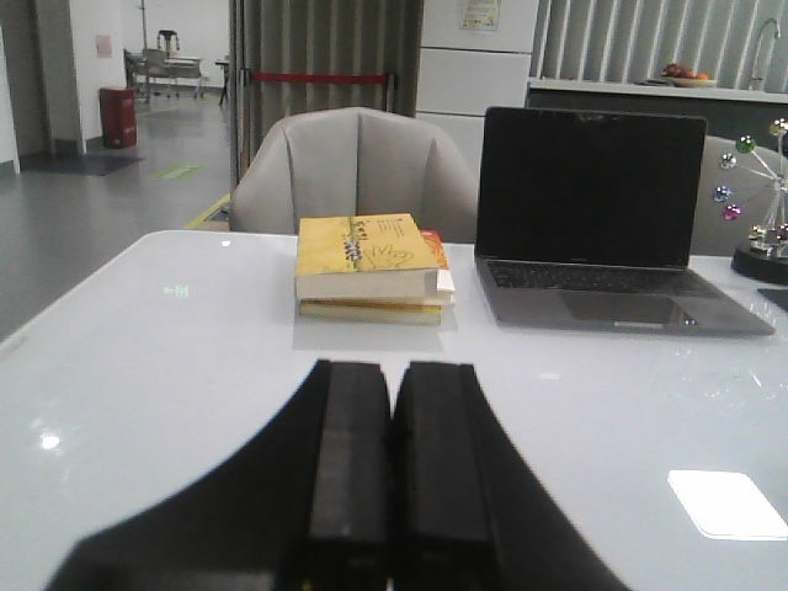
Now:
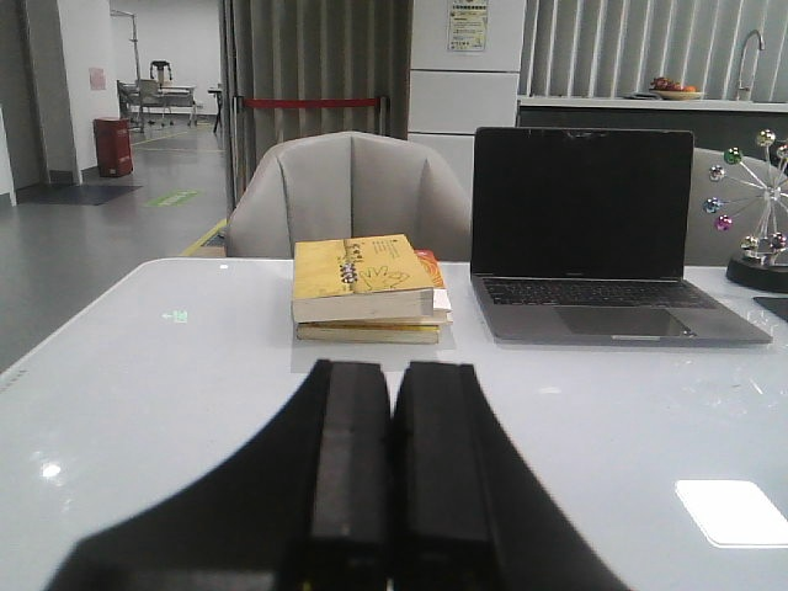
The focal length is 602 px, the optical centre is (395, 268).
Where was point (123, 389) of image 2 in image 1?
[124, 360]
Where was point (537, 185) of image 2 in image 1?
[545, 168]
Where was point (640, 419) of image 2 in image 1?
[640, 406]
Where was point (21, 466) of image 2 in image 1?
[21, 432]
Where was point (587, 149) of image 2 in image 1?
[598, 134]
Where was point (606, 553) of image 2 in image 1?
[601, 538]
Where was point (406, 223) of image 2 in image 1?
[412, 203]
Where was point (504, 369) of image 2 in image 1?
[504, 353]
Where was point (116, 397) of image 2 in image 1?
[117, 367]
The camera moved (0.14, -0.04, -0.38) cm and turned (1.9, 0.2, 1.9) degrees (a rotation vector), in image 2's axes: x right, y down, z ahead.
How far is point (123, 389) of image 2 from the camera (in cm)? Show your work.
Same point in image 1: (124, 360)
Lens distortion: small
Without the rotation = (124, 360) rotated by (-1.9, -0.2, -1.9) degrees = (123, 390)
Disparity in y = 390 - 389 = 1 px, too small to triangulate
Estimated depth ≈ 54.9 cm
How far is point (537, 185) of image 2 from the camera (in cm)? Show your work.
Same point in image 1: (545, 168)
Lens distortion: small
Without the rotation = (545, 168) rotated by (-1.9, -0.2, -1.9) degrees = (539, 184)
Disparity in x = 539 - 537 = 2 px, too small to triangulate
Estimated depth ≈ 83.6 cm
